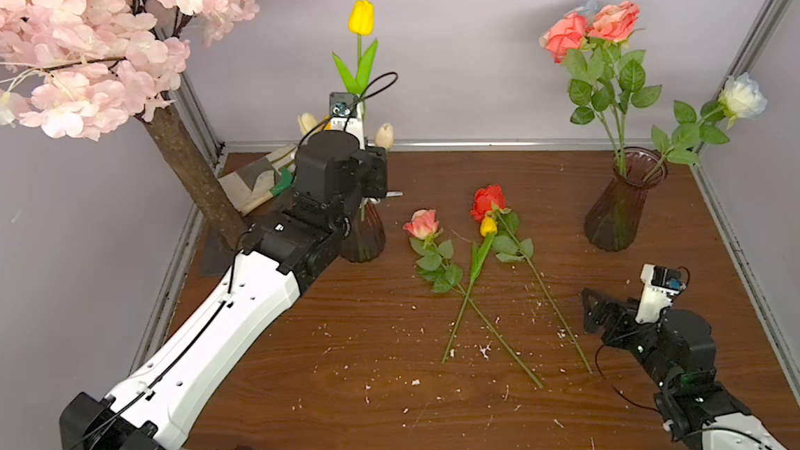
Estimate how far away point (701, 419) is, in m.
0.605
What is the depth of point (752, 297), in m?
1.025
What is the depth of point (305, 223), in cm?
57.4
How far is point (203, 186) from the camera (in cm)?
89.3
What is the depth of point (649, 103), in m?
0.842
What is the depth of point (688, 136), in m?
0.846
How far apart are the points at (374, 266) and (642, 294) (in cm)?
50.0
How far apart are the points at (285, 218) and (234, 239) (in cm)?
51.2
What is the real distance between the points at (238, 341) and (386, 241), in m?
0.585
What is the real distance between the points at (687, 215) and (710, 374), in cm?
53.2
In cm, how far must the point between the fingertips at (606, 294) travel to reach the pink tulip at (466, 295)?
25.4
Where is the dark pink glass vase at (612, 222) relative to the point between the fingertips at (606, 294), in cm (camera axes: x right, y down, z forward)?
6.7, -11.4, 15.2
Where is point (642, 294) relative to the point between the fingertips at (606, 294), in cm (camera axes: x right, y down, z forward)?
1.9, -2.0, -9.8
